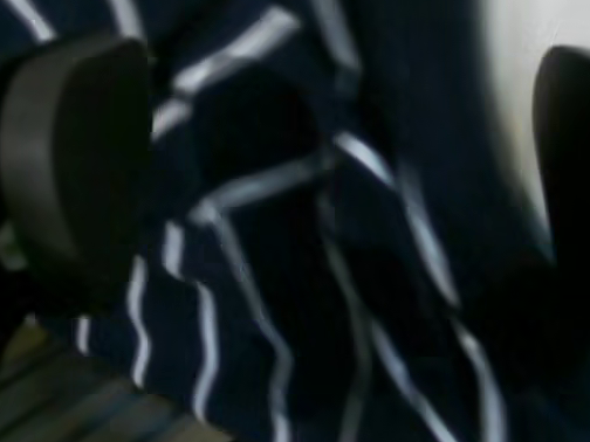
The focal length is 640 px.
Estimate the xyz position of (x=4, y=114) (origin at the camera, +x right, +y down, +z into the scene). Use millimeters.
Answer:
(-33, -12, 74)

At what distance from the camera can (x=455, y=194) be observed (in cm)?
12.3

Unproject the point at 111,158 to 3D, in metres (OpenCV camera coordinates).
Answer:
(-0.024, -0.009, 0.087)

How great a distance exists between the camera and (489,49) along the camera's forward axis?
11.2cm

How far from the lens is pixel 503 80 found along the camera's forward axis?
113mm

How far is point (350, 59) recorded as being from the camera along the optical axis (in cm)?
12.4

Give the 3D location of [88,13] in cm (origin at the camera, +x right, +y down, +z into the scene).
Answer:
(-5.1, -5.1, 15.6)

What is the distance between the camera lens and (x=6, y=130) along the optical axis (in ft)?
0.241

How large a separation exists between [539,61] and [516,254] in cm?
3.7

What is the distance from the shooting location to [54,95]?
0.241 ft

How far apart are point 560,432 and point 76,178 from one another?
4.23 inches

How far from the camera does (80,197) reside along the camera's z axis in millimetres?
80

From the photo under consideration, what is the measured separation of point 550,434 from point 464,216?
49 millimetres

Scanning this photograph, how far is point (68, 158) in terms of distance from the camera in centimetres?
7.7

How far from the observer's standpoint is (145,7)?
0.147 m
